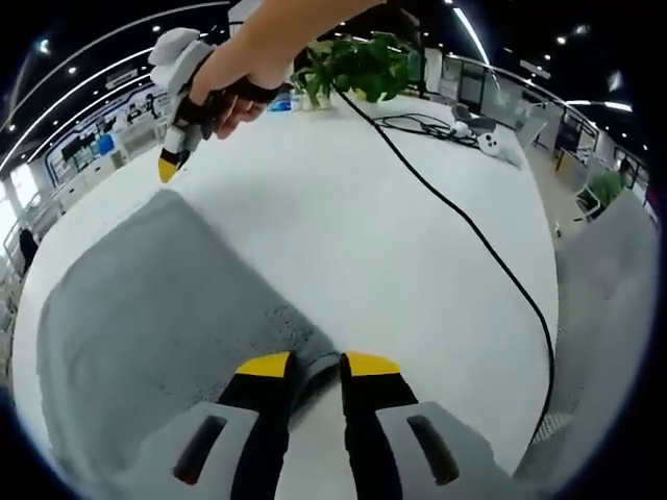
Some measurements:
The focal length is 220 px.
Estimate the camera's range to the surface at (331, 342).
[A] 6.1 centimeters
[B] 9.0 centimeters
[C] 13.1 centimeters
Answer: C
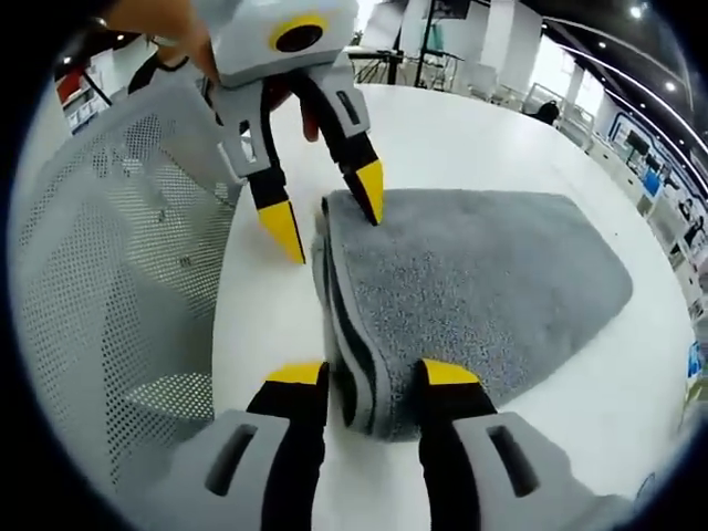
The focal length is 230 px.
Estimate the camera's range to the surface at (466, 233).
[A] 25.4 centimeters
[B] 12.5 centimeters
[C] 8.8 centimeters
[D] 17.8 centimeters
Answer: D
